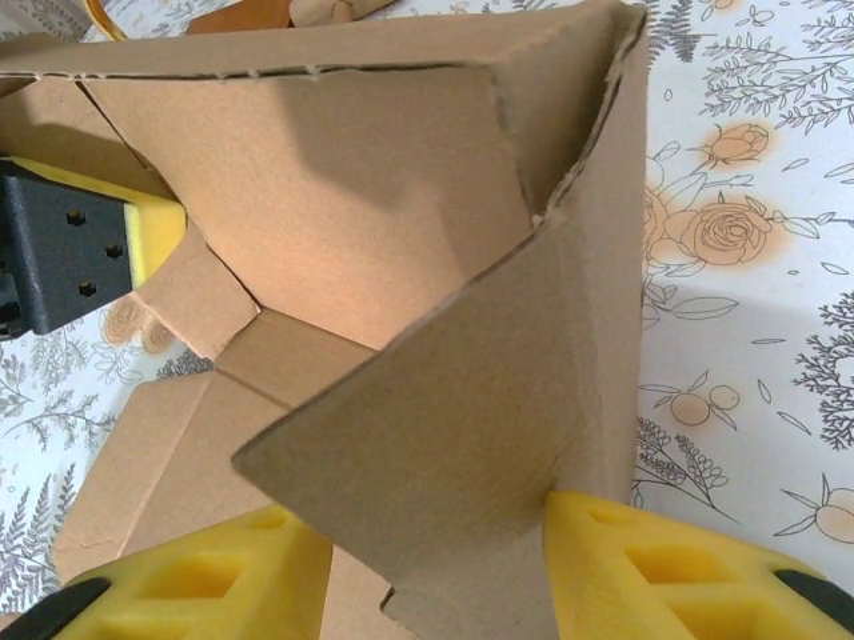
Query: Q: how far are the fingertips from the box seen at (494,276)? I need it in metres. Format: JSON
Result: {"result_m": 0.053}
